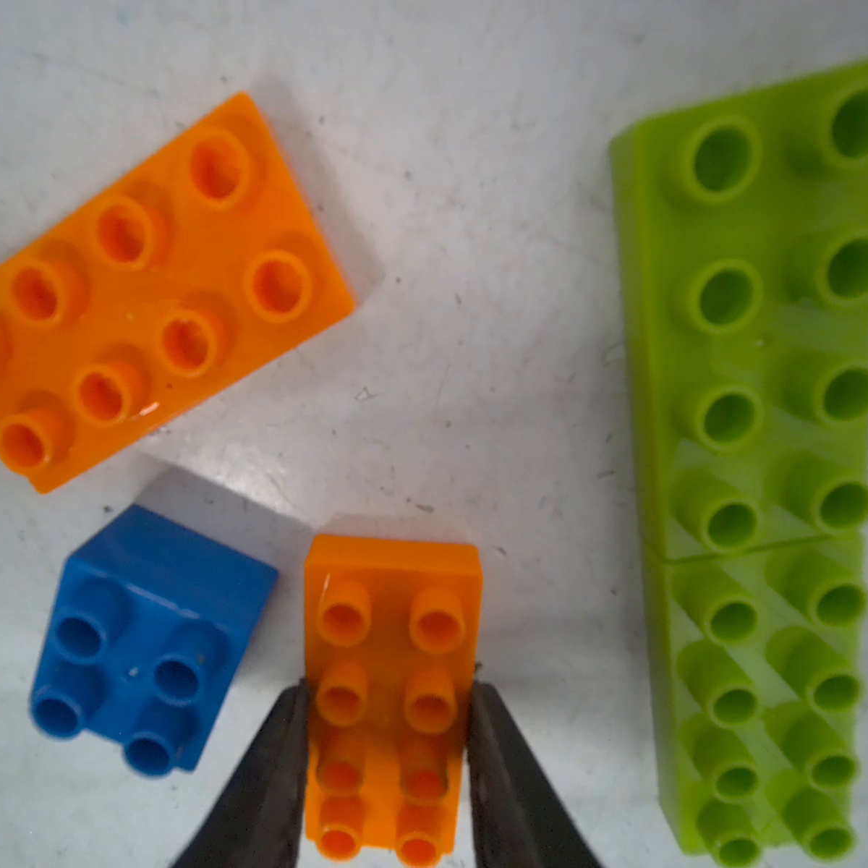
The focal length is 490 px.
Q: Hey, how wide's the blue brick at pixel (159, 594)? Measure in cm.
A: 3.0
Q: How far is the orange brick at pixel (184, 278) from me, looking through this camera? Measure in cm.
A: 7.3
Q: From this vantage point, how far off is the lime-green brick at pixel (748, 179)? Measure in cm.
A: 6.2
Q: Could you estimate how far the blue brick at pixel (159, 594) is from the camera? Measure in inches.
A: 3.1
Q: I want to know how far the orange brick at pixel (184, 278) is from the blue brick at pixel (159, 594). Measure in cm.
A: 4.7
